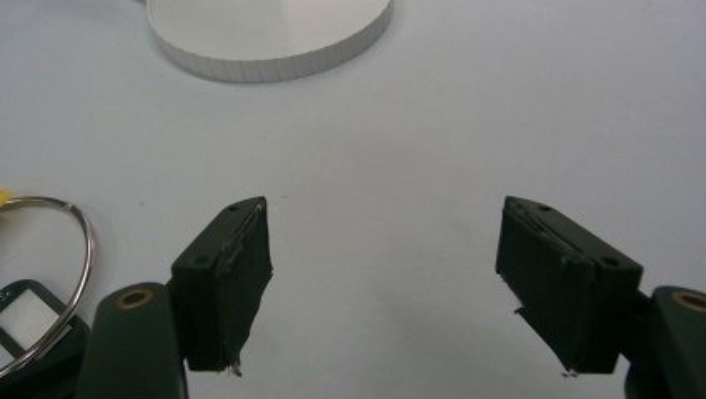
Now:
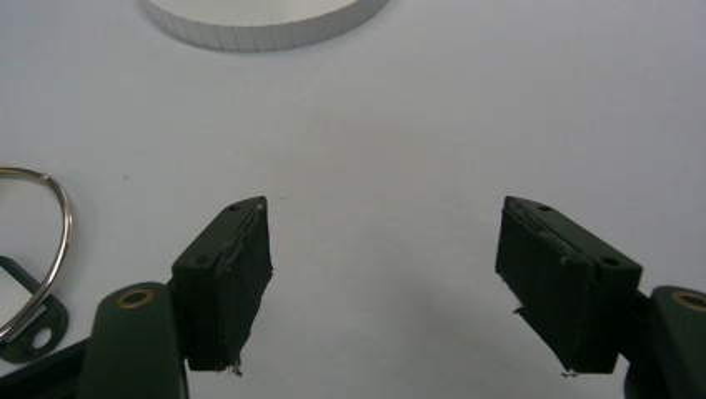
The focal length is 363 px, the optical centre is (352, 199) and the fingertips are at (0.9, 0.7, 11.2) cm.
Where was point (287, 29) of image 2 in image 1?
[290, 61]
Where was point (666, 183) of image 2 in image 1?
[662, 193]
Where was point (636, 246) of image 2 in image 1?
[635, 254]
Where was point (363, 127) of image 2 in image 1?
[364, 149]
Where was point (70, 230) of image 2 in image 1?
[92, 254]
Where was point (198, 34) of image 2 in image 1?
[208, 68]
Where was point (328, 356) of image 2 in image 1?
[329, 369]
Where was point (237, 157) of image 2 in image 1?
[244, 181]
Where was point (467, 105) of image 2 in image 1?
[463, 124]
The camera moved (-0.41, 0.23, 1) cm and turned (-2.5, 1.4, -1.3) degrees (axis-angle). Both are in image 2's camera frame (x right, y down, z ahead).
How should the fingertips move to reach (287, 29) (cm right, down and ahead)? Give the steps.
Same point in image 1: (290, 61)
Lens distortion: small, but the point shifts too little to triangulate reliably
Estimated depth ≈ 19.4 cm
Right of the camera = (x - centre x) · depth / focal length = (287 - 352) · 19.4 / 363 = -3.5 cm
Down from the camera = (y - centre y) · depth / focal length = (29 - 199) · 19.4 / 363 = -9.1 cm
Offset = (right, down, depth) - fingertips = (-3.5, -9.1, 19.4) - (0.9, 0.7, 11.2) = (-4.4, -9.8, 8.2) cm
Is that point where the fingertips would close? no
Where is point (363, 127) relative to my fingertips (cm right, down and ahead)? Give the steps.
Same point in image 1: (364, 149)
Lens distortion: small
Without the rotation = (364, 149) rotated by (2.5, -1.4, 1.3) degrees = (356, 133)
Shift in x = 356 - 363 = -7 px, too small to triangulate
Estimated depth ≈ 17.3 cm
Right of the camera = (x - centre x) · depth / focal length = (363 - 352) · 17.3 / 363 = 0.5 cm
Down from the camera = (y - centre y) · depth / focal length = (127 - 199) · 17.3 / 363 = -3.4 cm
Offset = (right, down, depth) - fingertips = (0.5, -3.4, 17.3) - (0.9, 0.7, 11.2) = (-0.4, -4.1, 6.1) cm
Is that point where the fingertips would close? no
